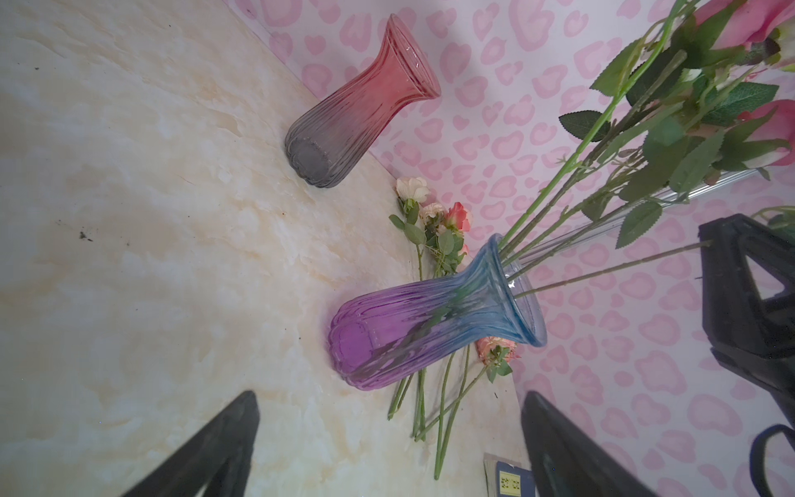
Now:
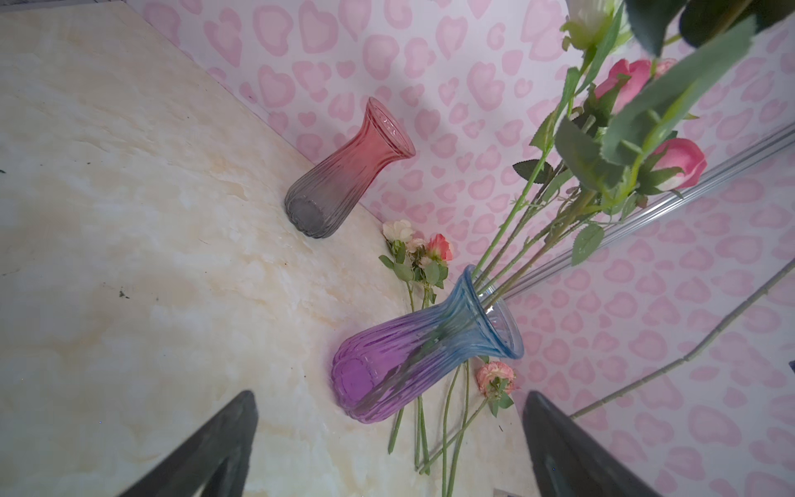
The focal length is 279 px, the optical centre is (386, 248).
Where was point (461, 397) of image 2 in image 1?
[460, 364]
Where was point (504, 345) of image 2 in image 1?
[528, 331]
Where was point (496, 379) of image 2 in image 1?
[497, 348]
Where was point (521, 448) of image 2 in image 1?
[513, 414]
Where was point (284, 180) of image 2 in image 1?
[285, 116]
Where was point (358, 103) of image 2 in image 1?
[375, 28]
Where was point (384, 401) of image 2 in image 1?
[385, 370]
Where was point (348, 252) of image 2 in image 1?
[354, 206]
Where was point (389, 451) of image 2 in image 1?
[388, 419]
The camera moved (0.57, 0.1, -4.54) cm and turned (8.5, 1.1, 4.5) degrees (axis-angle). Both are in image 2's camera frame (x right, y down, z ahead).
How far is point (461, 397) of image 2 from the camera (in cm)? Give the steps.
Match in image 1: (460, 364)
Lens distortion: small, but non-square pixels can throw off triangulation
Depth by eye ≈ 58.0 cm
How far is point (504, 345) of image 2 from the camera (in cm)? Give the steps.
Match in image 1: (528, 331)
Lens distortion: small
Without the rotation = (528, 331) rotated by (-8.5, -1.1, -4.5) degrees = (537, 365)
Disparity in x = 537 − 504 = 33 px
Pixels from centre = 537 − 386 = 151 px
Depth = (focal length × move right − pixels from centre × move ahead) ÷ disparity = (279 × 0.57 − 151 × (-4.54)) ÷ 33 = (159.03 − (-685.54)) ÷ 33 = 844.57 ÷ 33 = 25.6 cm
